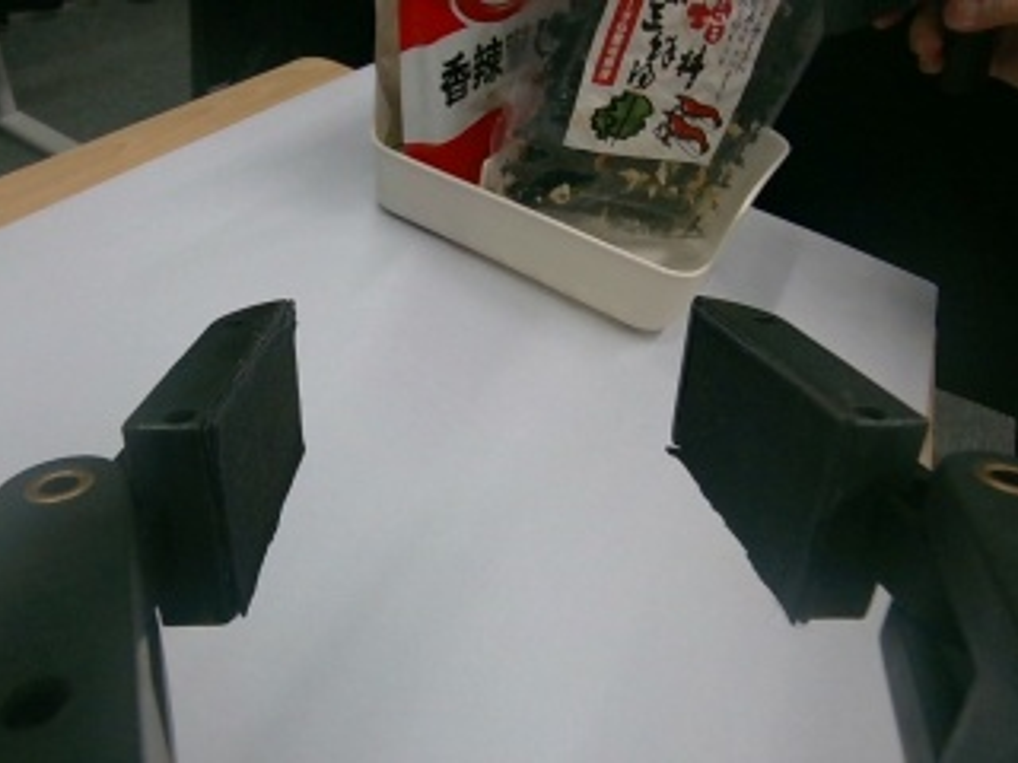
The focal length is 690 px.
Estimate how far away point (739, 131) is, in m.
0.390
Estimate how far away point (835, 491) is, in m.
0.077
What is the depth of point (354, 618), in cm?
26.5
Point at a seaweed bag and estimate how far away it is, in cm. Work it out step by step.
Position in the image: (653, 93)
Opposite edges: (554, 51), (751, 140)
Span in the image = √((751 - 554)² + (140 - 51)²) = 216 px
True span ≈ 12.4 cm
Distance from the camera = focal length × true span / span in the image = 690 × 12.4 / 216 = 39.6 cm
